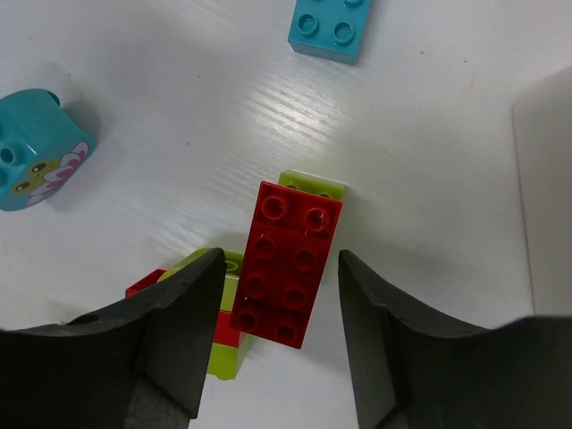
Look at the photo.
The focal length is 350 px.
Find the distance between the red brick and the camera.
0.135 m
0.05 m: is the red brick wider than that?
No
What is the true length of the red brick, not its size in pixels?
0.062 m
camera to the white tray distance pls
0.148 m
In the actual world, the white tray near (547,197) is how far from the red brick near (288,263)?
0.114 m
